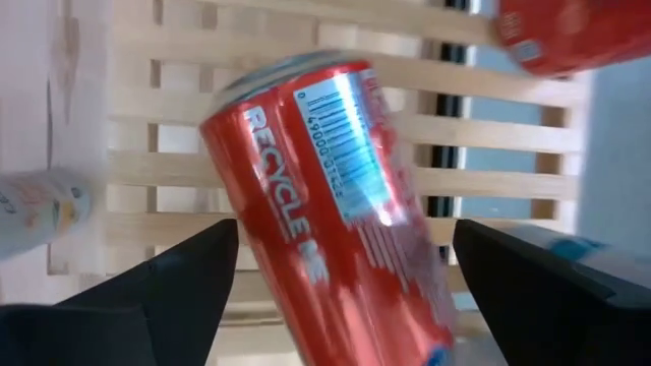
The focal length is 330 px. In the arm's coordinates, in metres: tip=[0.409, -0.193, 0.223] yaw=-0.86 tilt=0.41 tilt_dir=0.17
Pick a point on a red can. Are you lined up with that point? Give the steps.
Red can: pixel (336, 193)
Going straight down, the gripper lands at: (355, 235)
Gap right in the image: about -0.010 m
Gap up in the image: about 0.016 m
Image right, in the arm's axes = (cos(yaw), sin(yaw)) = (cos(-0.86), sin(-0.86)) = (0.652, -0.758)
Image up, in the arm's axes = (-sin(yaw), cos(yaw)) = (0.758, 0.652)
Move = gap right * image right + gap up * image up = -0.010 * (0.652, -0.758) + 0.016 * (0.758, 0.652) = (0.006, 0.018) m
Target = tip + move = (0.409, -0.193) + (0.006, 0.018) = (0.415, -0.175) m
Length of the move = sqrt(0.006^2 + 0.018^2) = 0.019 m
Lined up (within 0.02 m)? 0.019 < 0.02, so yes
